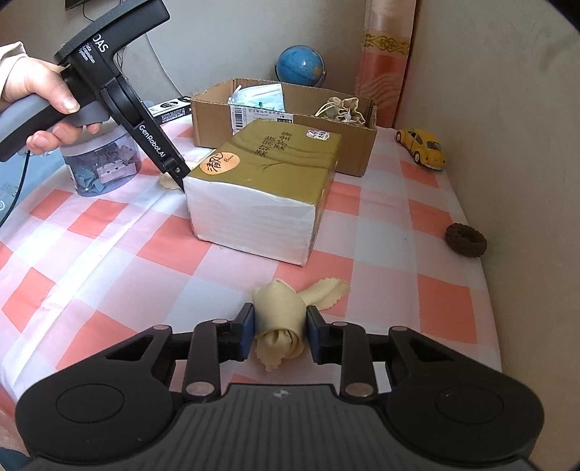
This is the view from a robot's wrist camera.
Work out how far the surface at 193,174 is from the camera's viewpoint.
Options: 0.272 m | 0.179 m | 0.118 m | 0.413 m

0.179 m

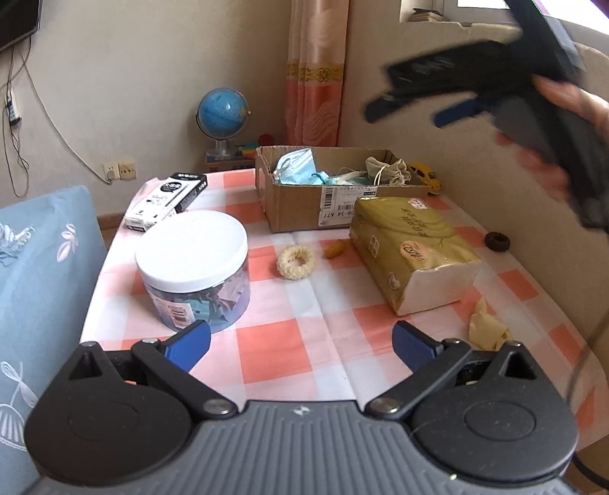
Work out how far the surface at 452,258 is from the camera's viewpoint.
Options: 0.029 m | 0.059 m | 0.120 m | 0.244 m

0.244 m

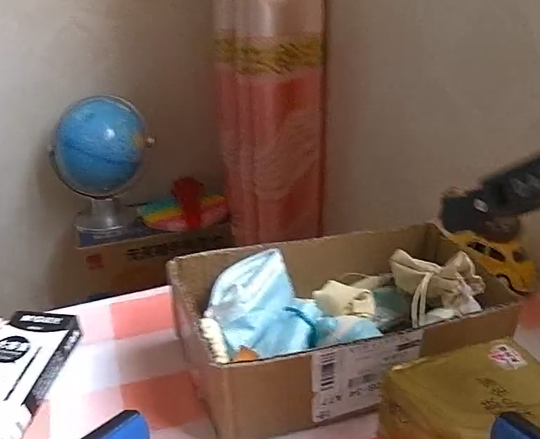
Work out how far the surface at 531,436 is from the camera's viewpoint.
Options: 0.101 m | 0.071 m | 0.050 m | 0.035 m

0.101 m

